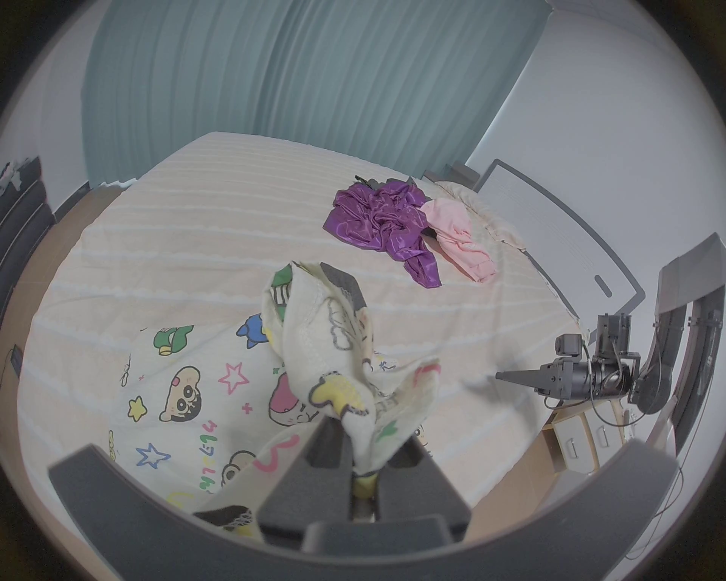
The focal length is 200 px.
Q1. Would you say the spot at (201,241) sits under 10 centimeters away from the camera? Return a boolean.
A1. false

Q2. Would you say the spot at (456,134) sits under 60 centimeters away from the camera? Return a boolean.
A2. false

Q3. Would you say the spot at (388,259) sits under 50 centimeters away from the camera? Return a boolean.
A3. true

